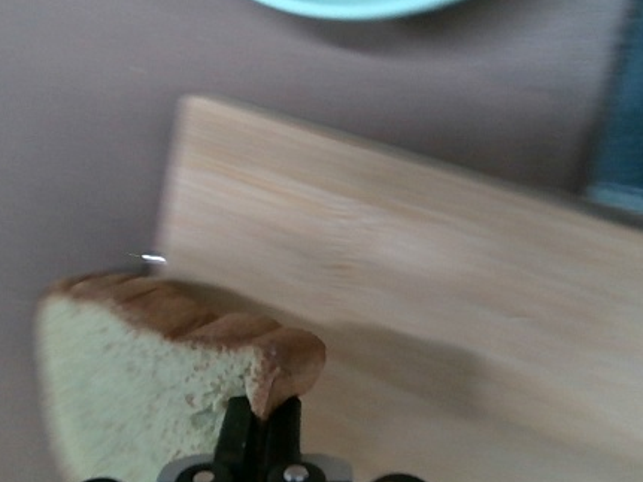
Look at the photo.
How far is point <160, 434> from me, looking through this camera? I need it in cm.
Approximately 17.5 cm.

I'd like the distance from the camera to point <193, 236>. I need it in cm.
Approximately 21.0 cm.

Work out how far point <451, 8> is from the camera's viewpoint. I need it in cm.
Approximately 16.9 cm.

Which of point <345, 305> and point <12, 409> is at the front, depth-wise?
Point <345, 305>.

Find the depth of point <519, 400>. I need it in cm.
Approximately 17.9 cm.

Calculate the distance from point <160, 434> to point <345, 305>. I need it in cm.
Approximately 7.0 cm.

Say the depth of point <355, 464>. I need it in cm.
Approximately 20.5 cm.

